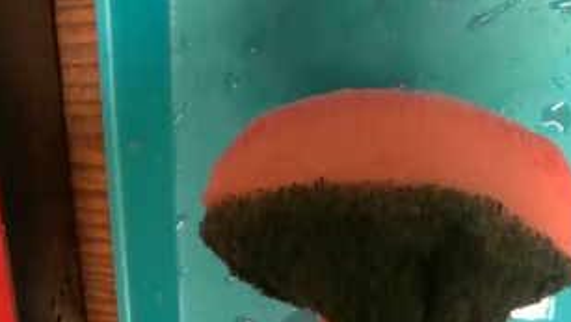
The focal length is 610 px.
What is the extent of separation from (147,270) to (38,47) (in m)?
0.074

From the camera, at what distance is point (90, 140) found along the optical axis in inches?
7.74

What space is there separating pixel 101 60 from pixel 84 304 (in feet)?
0.305

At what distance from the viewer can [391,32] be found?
6.50 inches

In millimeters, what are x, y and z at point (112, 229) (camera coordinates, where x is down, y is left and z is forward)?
(20, 50, 192)

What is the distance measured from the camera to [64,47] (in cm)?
18.6

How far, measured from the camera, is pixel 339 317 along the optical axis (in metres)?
0.077

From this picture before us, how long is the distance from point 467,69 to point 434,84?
0.034 ft

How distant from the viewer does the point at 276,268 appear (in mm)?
81

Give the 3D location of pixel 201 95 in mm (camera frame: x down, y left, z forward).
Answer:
(-19, 24, 183)

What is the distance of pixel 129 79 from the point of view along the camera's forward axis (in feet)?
0.578

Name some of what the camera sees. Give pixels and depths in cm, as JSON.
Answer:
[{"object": "orange sponge", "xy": [395, 218], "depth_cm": 7.4}]

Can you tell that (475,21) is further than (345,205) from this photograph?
Yes

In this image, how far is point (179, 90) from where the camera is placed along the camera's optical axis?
0.604 ft

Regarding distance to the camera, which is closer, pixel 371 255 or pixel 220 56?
pixel 371 255

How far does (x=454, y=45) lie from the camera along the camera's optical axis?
6.40 inches

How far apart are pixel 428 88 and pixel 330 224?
4.03 inches

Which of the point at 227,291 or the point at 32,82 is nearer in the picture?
the point at 32,82
